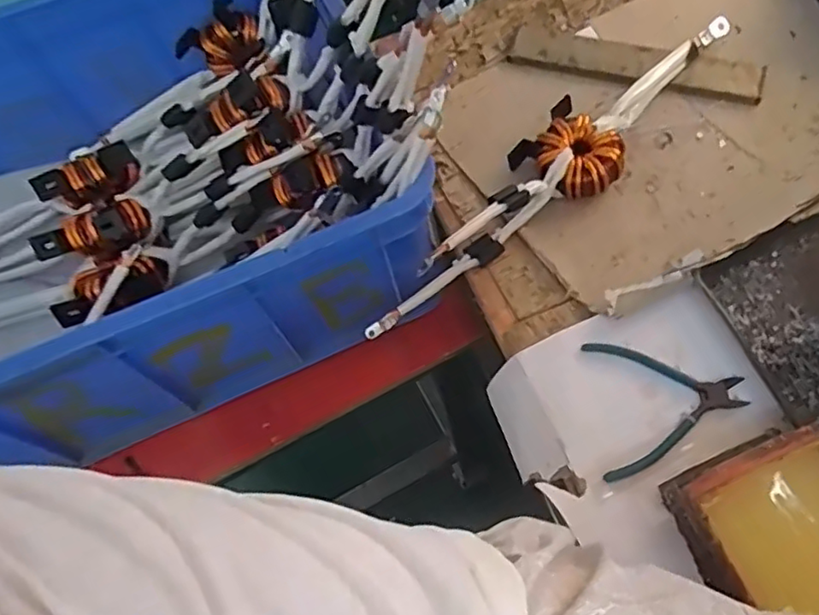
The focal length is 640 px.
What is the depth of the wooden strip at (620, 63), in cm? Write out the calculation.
Edge pixels: (513, 41), (762, 86)
Actual span across the view ≈ 30.1 cm
Span in pixels = sqrt((762 - 513)^2 + (86 - 41)^2) = 253 px
Distance = focal length * actual span / span in pixels = 640 * 30.1 / 253 = 76.1 cm
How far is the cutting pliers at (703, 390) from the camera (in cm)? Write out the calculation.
Edge pixels: (581, 347), (748, 403)
Actual span across the view ≈ 15.6 cm
Span in pixels = sqrt((748 - 581)^2 + (403 - 347)^2) = 176 px
Distance = focal length * actual span / span in pixels = 640 * 15.6 / 176 = 56.7 cm
